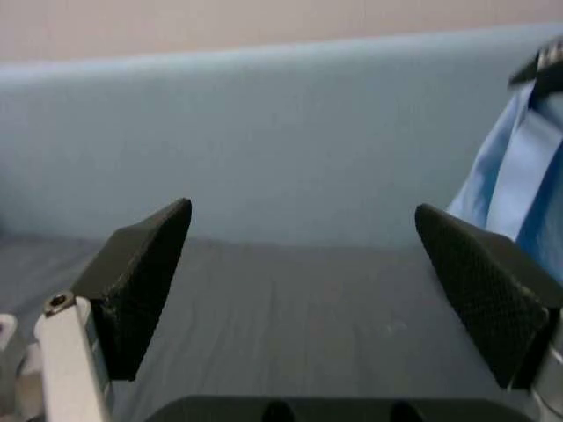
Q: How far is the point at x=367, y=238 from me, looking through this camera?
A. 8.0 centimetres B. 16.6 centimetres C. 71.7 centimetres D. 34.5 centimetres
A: C.
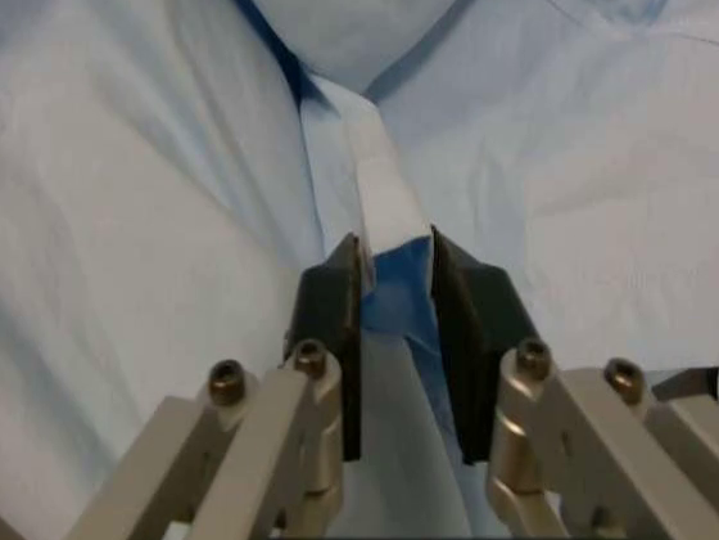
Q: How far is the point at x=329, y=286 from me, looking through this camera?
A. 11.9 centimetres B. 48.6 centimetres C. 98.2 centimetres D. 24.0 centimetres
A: A.
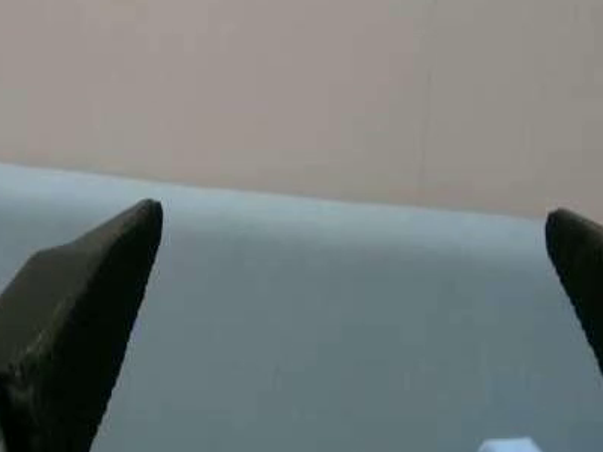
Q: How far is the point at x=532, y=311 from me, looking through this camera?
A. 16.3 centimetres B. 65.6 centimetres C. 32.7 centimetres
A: B.
